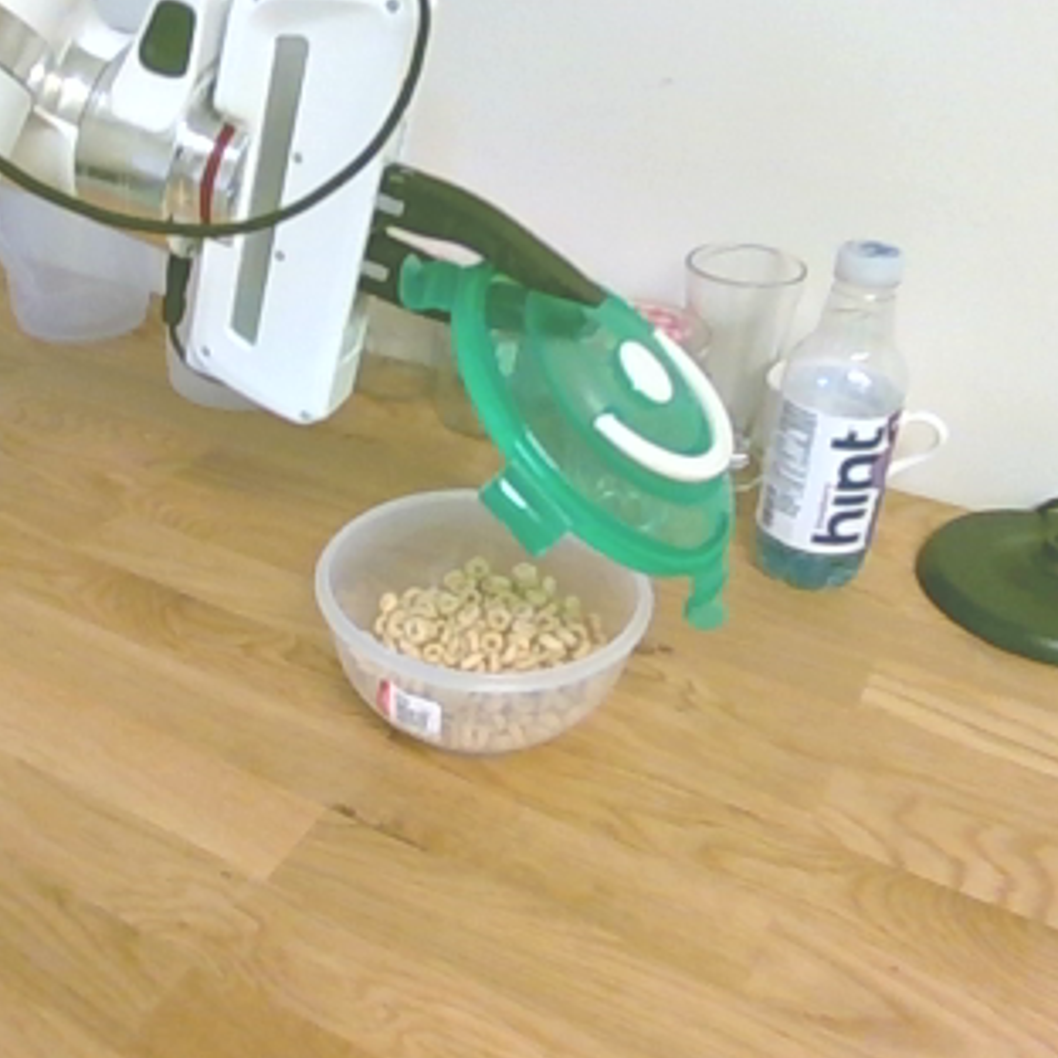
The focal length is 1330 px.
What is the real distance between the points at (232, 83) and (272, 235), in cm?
6.7
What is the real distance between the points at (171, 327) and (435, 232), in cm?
15.3
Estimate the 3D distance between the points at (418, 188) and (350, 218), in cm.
3.1
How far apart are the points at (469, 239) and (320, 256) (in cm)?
6.6
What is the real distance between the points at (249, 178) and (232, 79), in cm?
4.4
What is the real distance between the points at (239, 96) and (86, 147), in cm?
6.9
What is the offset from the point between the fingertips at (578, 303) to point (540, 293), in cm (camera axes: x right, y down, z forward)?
-1.6, -0.3, -0.7
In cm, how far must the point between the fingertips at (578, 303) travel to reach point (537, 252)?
2.7
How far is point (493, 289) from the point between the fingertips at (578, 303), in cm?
3.5
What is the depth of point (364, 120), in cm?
53.1
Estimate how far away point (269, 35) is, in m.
0.530
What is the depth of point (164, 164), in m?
0.552
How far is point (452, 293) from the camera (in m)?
0.558
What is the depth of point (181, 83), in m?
0.539
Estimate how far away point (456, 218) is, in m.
0.544
